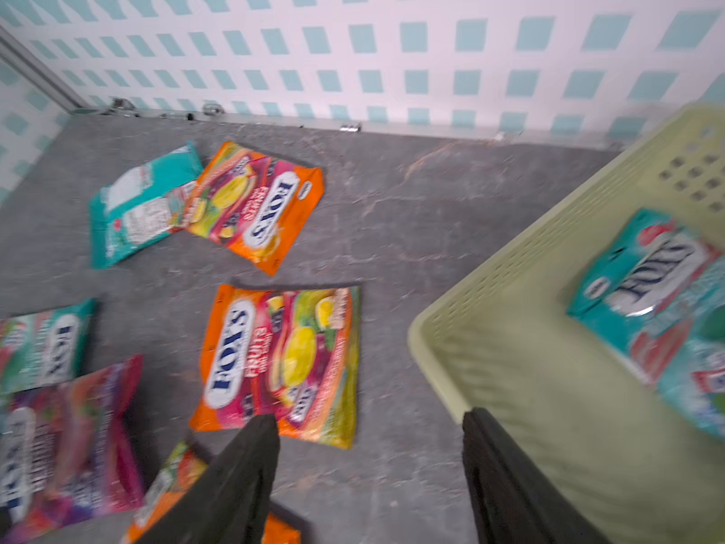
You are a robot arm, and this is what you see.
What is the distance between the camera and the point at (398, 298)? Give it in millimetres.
About 311 mm
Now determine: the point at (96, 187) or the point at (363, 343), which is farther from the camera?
The point at (96, 187)
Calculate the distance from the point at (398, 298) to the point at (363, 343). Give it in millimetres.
About 55 mm
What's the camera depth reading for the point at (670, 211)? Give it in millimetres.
About 268 mm
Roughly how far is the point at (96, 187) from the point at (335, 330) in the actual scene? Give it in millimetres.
About 462 mm
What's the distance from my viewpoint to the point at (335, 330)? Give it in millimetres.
About 294 mm
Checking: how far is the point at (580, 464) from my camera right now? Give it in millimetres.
About 225 mm
